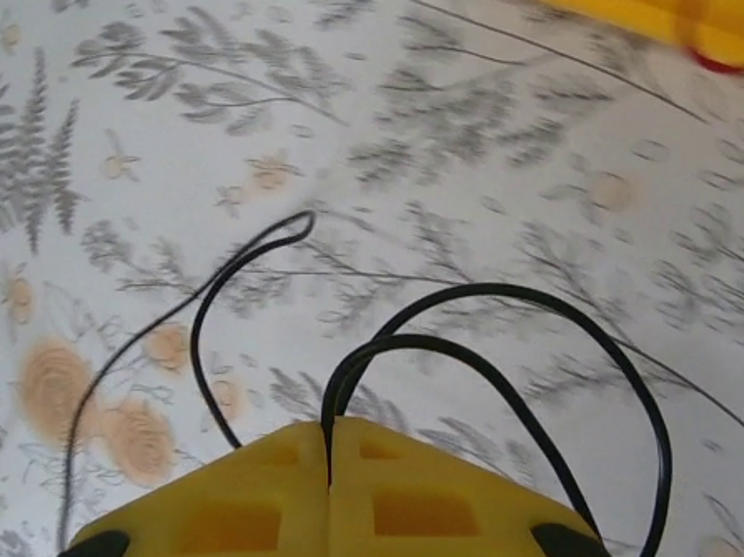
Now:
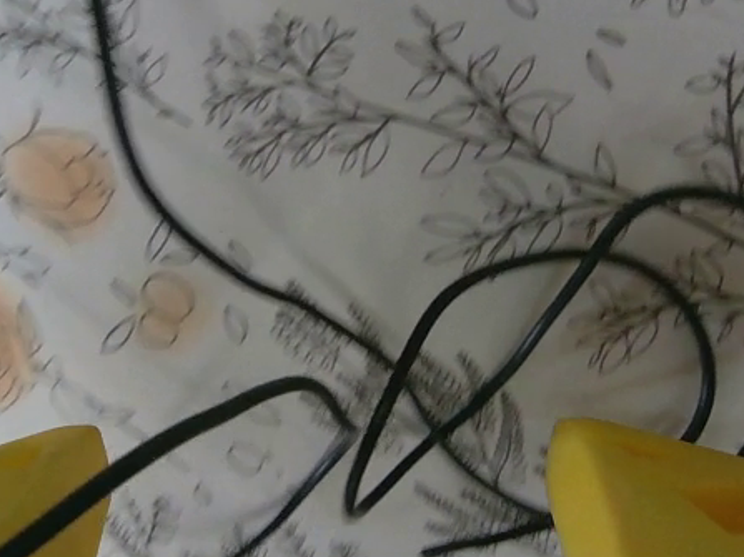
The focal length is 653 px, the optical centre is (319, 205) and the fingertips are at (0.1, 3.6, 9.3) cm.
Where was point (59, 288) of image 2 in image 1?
[178, 403]
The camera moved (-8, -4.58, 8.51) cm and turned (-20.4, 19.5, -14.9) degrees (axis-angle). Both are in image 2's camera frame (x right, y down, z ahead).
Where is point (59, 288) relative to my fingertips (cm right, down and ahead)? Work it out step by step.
In image 1: (178, 403)
Lens distortion: small
Without the rotation = (178, 403) rotated by (20.4, -19.5, 14.9) degrees = (-96, 97)
Disparity in y = 97 - 288 = -191 px
Pixels from centre = 97 - 205 = -108 px
Depth = (focal length × move down - pixels from centre × move ahead) / disparity = (653 × (-4.58) - (-108) × 8.51) / (-191) = (-2990.74 - (-919.08)) / (-191) = -2071.66 / (-191) = 10.8 cm
Right of the camera = (x - centre x) × depth / focal length = (59 - 319) × 10.8 / 653 = -4.3 cm
Down from the camera = (y - centre y) × depth / focal length = (288 - 205) × 10.8 / 653 = 1.4 cm
Offset = (right, down, depth) - fingertips = (-4.3, 1.4, 10.8) - (0.1, 3.6, 9.3) = (-4.4, -2.2, 1.5) cm
Between the fingers? no
